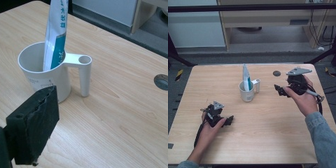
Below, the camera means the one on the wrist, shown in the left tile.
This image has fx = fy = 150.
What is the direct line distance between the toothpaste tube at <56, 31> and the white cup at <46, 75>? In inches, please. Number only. 2.8
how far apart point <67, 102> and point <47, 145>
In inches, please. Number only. 3.5
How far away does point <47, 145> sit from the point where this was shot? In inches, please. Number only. 10.4
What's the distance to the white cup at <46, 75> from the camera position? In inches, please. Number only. 9.4
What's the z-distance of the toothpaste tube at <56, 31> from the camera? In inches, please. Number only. 9.6
